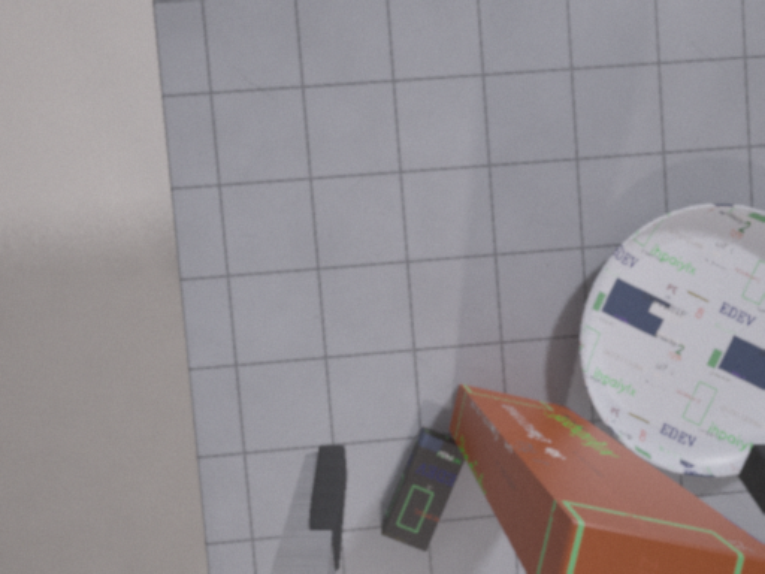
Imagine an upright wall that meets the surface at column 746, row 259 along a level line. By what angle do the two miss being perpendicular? about 0 degrees
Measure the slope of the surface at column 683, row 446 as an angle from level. about 23 degrees
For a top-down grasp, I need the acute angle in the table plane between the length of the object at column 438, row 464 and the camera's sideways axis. about 67 degrees
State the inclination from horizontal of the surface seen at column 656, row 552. about 0 degrees
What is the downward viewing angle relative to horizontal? about 86 degrees
